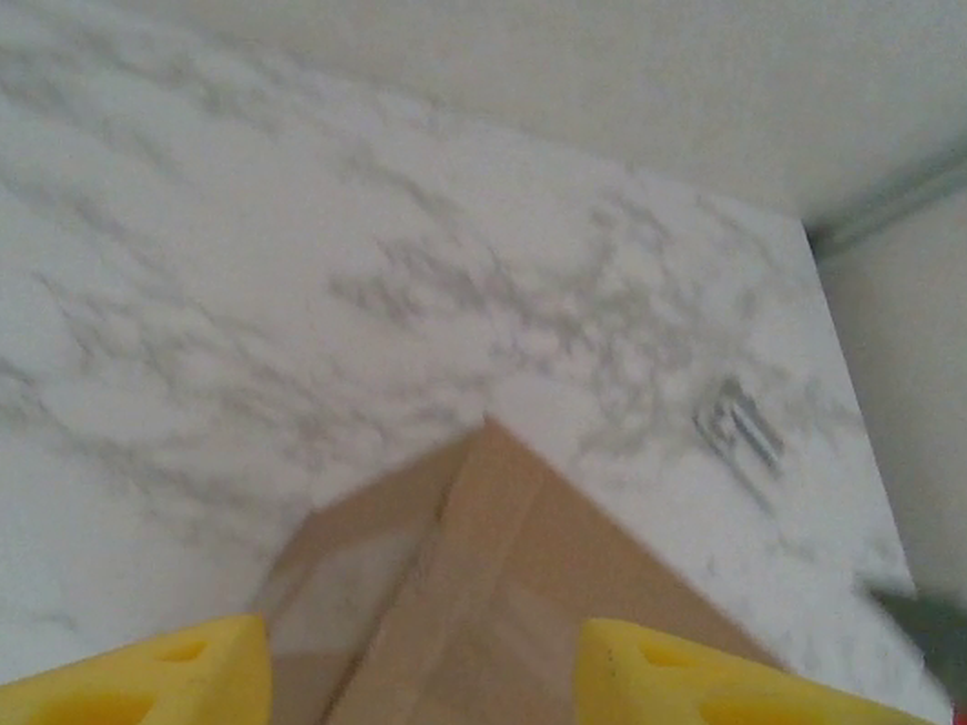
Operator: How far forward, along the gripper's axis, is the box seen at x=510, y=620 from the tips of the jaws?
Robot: About 9.2 cm
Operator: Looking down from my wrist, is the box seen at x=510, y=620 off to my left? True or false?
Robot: False
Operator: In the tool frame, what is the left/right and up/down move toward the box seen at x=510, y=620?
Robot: Right by 2.6 cm, down by 8.2 cm
